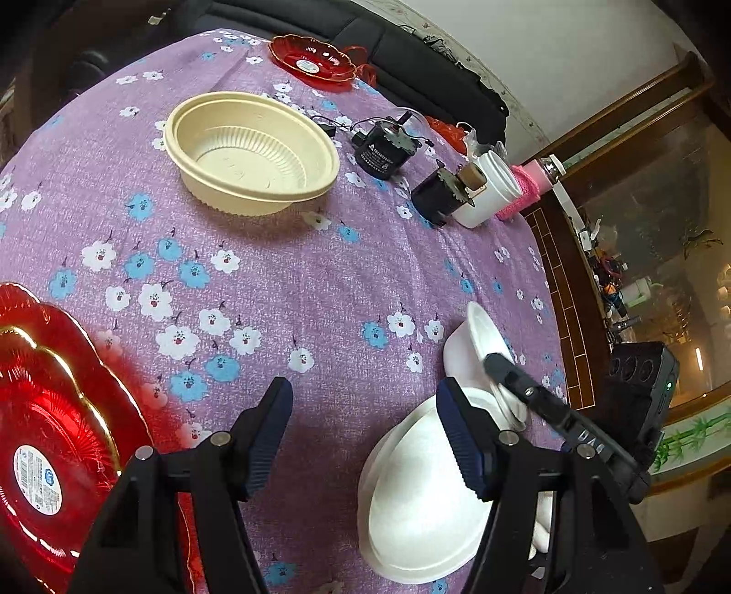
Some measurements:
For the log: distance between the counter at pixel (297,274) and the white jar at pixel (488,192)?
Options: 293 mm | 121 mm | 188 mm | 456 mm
293 mm
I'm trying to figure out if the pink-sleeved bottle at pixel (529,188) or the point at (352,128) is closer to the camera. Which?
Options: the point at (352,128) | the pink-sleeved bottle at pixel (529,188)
the point at (352,128)
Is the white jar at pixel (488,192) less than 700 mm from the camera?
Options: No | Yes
Yes
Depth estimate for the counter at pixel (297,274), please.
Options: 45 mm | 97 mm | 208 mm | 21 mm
208 mm
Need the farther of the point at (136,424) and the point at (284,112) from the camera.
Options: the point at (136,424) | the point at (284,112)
the point at (284,112)
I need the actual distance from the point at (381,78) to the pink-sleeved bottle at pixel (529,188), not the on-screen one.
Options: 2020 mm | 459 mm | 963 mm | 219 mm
963 mm
